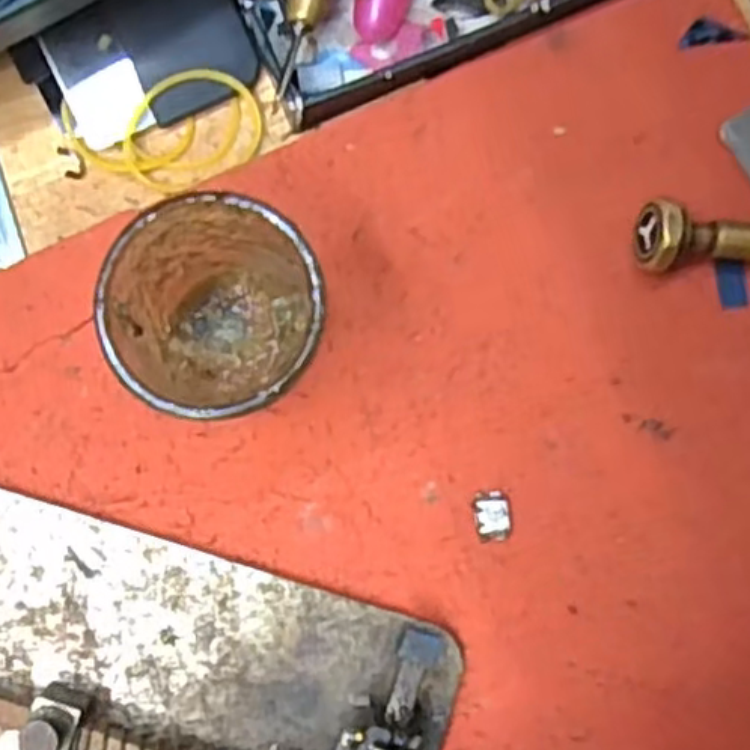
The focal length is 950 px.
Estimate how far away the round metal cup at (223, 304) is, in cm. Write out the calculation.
Endpoints: (93, 304), (325, 304)
Real span ≈ 4.3 cm
Span in the image = 325 - 93 = 232 px
Distance from the camera = focal length * real span / span in the image = 950 * 4.3 / 232 = 17.6 cm
